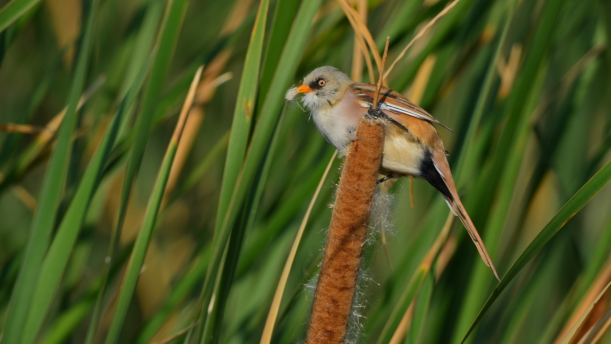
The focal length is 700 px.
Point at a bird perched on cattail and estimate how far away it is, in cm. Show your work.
Location: (397, 139)
Endpoints: (310, 73), (496, 275)
Apparent size = √((496 - 310)² + (275 - 73)²) = 275 px
Actual size ≈ 16.2 cm
Distance = focal length × actual size / apparent size = 700 × 16.2 / 275 = 41.2 cm
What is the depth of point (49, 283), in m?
0.324
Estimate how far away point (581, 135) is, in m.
0.453
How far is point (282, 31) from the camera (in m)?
0.321
